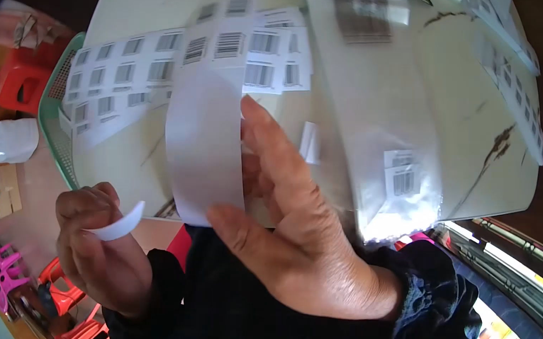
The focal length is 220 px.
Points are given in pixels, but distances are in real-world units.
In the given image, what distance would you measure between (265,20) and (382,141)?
15.1 centimetres

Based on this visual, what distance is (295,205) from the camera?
11.1 cm

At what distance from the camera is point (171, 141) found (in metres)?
0.155

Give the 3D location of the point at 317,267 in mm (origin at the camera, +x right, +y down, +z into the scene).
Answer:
(23, 50, 102)

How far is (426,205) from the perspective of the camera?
0.179m

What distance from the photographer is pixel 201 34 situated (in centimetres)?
15.4

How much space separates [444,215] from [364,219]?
0.403 feet

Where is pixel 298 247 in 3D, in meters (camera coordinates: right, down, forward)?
(0.014, 0.041, 0.110)

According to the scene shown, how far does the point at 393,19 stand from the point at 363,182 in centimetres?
16.4

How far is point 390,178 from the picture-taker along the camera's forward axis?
0.169 m

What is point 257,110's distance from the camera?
0.418 ft

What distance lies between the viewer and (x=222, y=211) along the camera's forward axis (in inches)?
4.76

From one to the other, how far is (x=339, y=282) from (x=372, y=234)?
80mm

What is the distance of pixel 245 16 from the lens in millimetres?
151

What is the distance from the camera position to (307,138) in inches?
7.11

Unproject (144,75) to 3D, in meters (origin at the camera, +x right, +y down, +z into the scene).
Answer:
(-0.121, -0.089, 0.166)

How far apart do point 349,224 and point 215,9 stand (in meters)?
0.236
